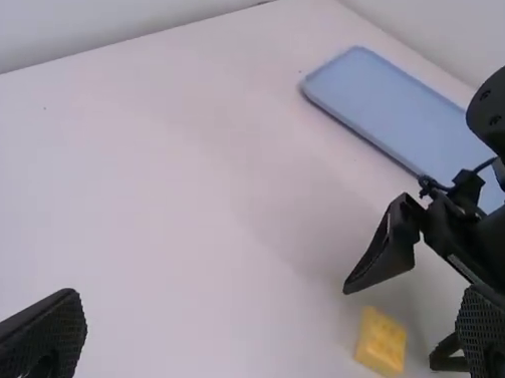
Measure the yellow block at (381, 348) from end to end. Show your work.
Real span ≈ 4.2 cm
Edges: (377, 371), (387, 316)
Span in pixels = √((387 - 377)² + (371 - 316)²) = 56 px
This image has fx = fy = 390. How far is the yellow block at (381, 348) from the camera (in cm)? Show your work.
Distance = focal length · real span / span in pixels = 390 · 4.2 / 56 = 29.2 cm
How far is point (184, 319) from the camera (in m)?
0.274
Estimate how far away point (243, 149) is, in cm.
42.1
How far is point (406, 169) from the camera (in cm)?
51.9
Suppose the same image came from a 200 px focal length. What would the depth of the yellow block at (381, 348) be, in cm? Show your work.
Distance = focal length · real span / span in pixels = 200 · 4.2 / 56 = 15.0 cm
